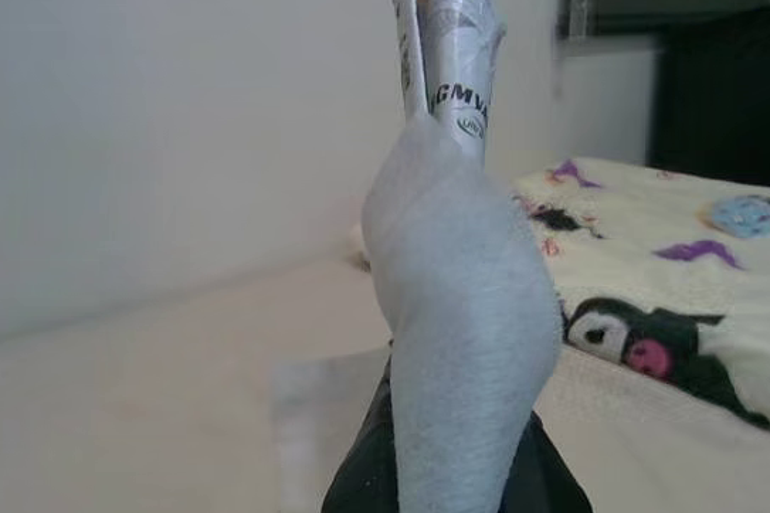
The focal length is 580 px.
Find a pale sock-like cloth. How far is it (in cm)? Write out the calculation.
Pixel: (467, 301)
Opposite edges: (392, 388), (551, 371)
Size in pixels = √((551 - 392)² + (388 - 371)²) = 160 px
Real size ≈ 1.9 cm
Depth = focal length · real size / size in pixels = 580 · 1.9 / 160 = 6.9 cm
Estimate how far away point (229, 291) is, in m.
0.839
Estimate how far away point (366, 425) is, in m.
0.078
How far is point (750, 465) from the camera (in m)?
0.448
